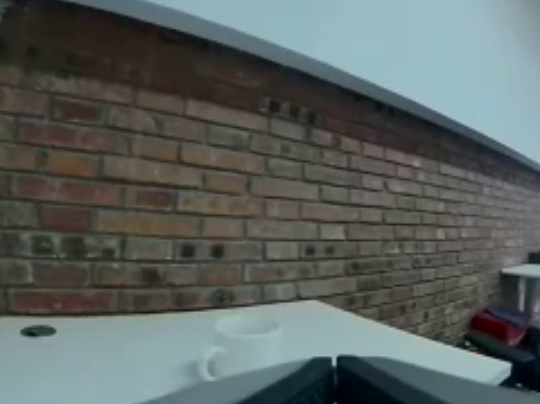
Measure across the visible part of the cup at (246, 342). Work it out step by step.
Physical span ≈ 10.4 cm
Endpoints: (206, 348), (280, 338)
Apparent span = √((280 - 206)² + (348 - 338)²) = 75 px
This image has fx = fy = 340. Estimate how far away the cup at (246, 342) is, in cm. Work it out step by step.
Depth = focal length · physical span / apparent span = 340 · 10.4 / 75 = 47.1 cm
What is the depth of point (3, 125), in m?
0.544
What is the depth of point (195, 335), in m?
0.645
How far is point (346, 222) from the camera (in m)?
1.104
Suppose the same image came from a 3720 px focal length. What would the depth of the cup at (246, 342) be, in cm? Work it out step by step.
Depth = focal length · physical span / apparent span = 3720 · 10.4 / 75 = 515.8 cm
